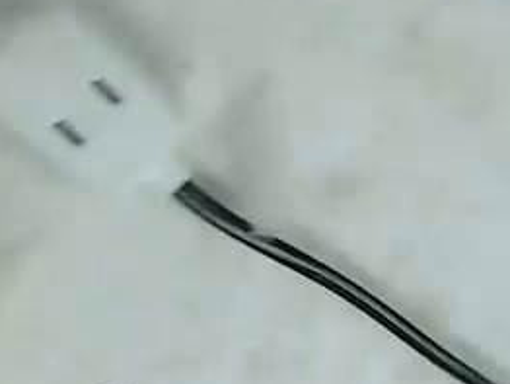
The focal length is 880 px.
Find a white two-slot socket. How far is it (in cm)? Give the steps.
Location: (76, 98)
Opposite edges: (9, 38), (174, 187)
Span in the image = sqrt((174 - 9)**2 + (187 - 38)**2) = 222 px
Physical span ~ 5.4 cm
Distance from the camera = focal length * physical span / span in the image = 880 * 5.4 / 222 = 21.4 cm
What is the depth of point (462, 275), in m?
0.231
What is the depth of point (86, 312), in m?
0.233
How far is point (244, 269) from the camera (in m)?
0.231
